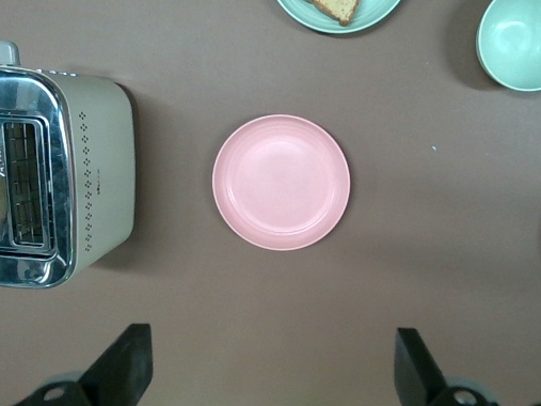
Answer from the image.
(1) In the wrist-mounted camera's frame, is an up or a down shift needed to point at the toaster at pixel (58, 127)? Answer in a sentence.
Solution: It has to go up to point at the toaster.
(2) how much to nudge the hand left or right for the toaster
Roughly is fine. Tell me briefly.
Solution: 10 inches left, roughly.
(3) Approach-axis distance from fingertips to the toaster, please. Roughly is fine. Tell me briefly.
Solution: 11 inches from the fingertips.
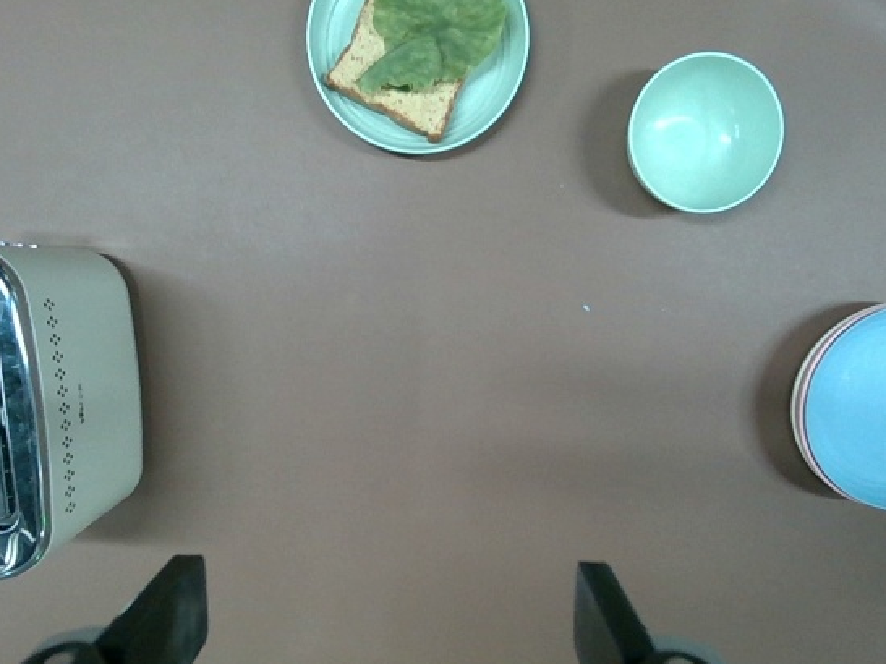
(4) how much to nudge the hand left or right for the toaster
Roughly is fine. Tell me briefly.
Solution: 11 inches left, roughly.
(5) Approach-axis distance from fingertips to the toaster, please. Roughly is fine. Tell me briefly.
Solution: 11 inches from the fingertips.
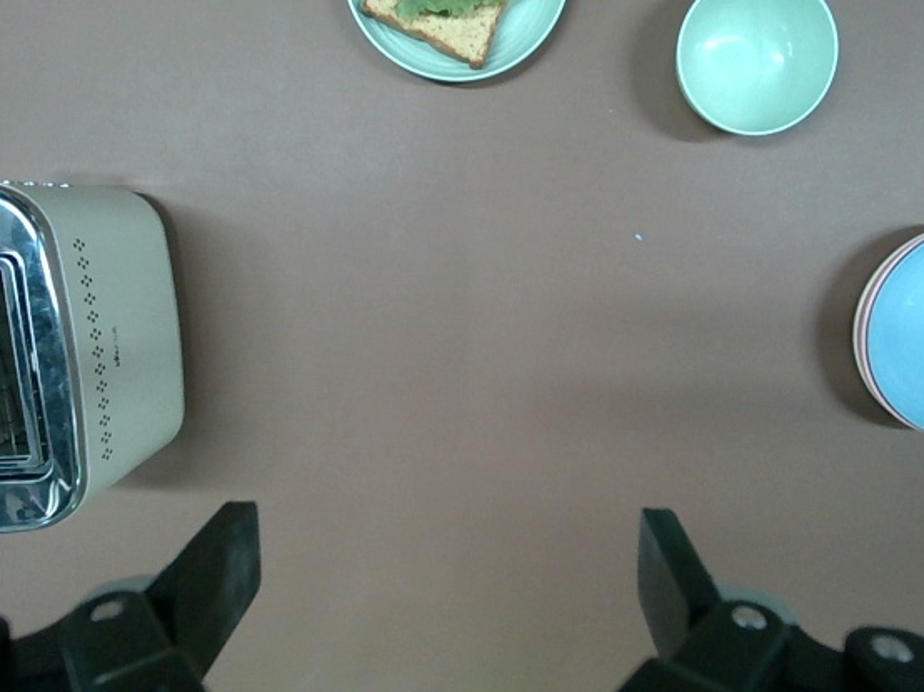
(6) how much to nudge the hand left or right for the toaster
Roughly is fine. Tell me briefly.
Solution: 11 inches left, roughly.
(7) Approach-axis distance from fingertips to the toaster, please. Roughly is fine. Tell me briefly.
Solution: 11 inches from the fingertips.
